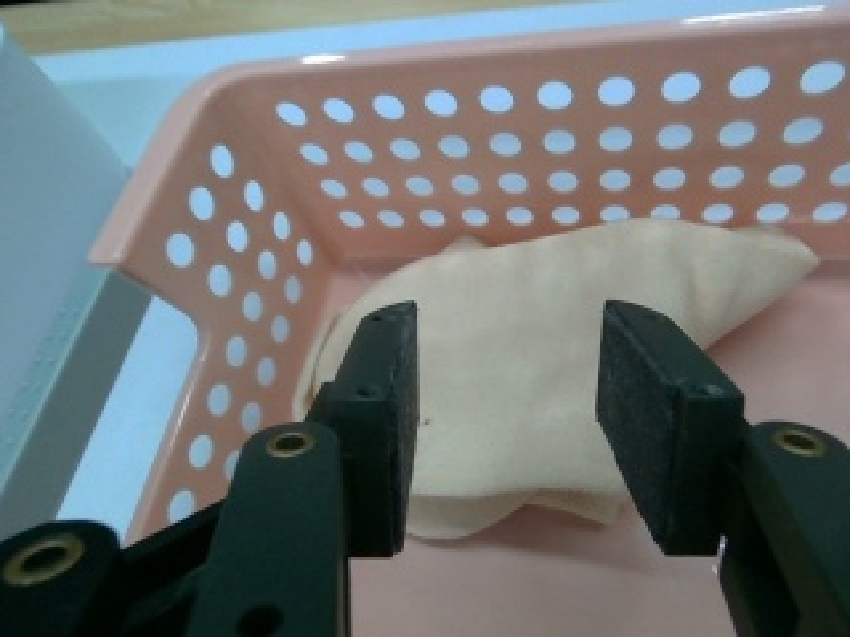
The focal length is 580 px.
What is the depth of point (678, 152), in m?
0.15
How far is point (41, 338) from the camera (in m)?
0.23
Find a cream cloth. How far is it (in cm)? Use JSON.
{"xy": [513, 449], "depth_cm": 13.6}
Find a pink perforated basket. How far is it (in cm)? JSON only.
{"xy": [827, 123], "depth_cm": 13.9}
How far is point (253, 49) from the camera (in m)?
0.31
